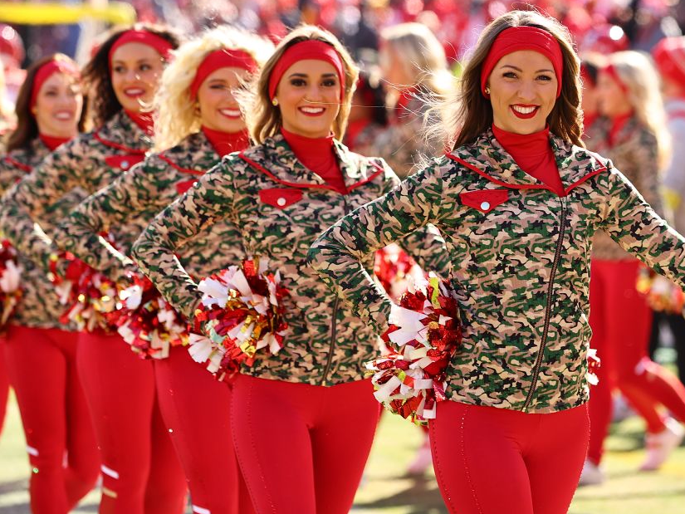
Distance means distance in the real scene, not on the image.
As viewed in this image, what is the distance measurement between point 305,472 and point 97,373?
2.01 metres

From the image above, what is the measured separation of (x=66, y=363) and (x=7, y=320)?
31 cm

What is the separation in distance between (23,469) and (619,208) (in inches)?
351

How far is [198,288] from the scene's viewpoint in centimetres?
877

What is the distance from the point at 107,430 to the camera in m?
9.94

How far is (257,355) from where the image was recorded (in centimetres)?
854

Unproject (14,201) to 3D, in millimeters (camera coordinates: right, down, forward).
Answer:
(-1249, -212, 10825)

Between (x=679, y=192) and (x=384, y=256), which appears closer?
(x=384, y=256)

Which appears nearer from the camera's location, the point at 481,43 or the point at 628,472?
the point at 481,43

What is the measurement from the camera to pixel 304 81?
8.97 meters

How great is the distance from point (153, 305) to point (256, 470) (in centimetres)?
147

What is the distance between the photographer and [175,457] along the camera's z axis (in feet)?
33.6

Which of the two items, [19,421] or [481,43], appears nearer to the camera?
[481,43]

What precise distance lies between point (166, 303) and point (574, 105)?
2.03 metres

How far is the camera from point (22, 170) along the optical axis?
11.8 m

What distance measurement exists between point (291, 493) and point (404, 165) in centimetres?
774

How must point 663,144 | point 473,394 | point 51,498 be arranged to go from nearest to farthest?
point 473,394 → point 51,498 → point 663,144

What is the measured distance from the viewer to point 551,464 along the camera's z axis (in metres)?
7.53

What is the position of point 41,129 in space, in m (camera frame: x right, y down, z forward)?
(-1.28, -0.54, 12.11)

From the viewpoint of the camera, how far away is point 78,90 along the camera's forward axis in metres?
11.7

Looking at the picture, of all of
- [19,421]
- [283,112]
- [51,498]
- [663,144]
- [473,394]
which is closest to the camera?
[473,394]

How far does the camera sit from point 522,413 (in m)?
7.42

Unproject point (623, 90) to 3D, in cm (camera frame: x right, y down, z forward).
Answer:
(146, -87, 1476)
